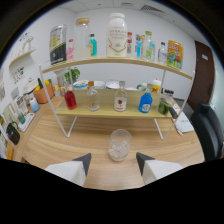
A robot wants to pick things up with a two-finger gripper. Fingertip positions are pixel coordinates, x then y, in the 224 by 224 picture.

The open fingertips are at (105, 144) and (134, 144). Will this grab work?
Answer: Yes

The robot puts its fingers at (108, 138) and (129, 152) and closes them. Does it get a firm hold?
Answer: Yes

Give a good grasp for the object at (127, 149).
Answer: [[107, 140], [133, 144]]

